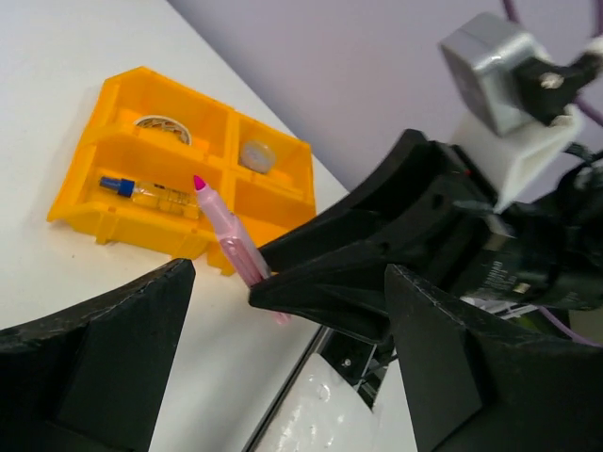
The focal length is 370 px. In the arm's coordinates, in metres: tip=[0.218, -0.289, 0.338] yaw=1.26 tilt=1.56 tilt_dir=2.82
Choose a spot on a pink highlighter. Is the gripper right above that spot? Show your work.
Pink highlighter: at (239, 250)
Going straight down, the gripper lands at: (113, 416)
Gap right in the image ≈ -0.006 m, after correcting for the viewing angle (in raw pixels, the point is right of the landing spot)
Gap up in the image ≈ 0.029 m
Image right, in the arm's axes = (cos(yaw), sin(yaw)) = (cos(1.26), sin(1.26)) = (0.306, 0.952)
Image up, in the arm's axes = (-sin(yaw), cos(yaw)) = (-0.952, 0.306)
Move = gap right × image right + gap up × image up = -0.006 × (0.306, 0.952) + 0.029 × (-0.952, 0.306) = (-0.029, 0.003) m
New position = tip + move = (0.218, -0.289) + (-0.029, 0.003) = (0.189, -0.286) m
Length of the move = √((-0.029)² + 0.003²) = 0.029 m
Lined up (within 0.02 m)? 0.029 ≥ 0.02, so no
